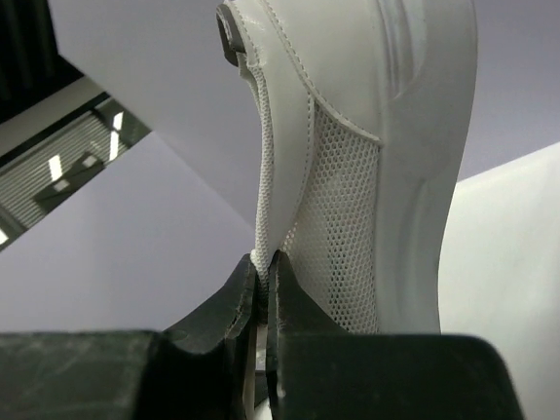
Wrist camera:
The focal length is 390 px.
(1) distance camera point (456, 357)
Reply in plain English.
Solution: It's 3.3 cm away.
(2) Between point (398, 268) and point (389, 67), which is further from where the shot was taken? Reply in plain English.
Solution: Point (398, 268), I'd say.
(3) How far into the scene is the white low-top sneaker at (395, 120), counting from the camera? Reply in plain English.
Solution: It's roughly 12.7 cm from the lens.
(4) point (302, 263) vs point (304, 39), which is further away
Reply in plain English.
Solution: Point (302, 263) sits farther back.
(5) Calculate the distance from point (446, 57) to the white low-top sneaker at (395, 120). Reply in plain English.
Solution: It comes to 2.7 cm.
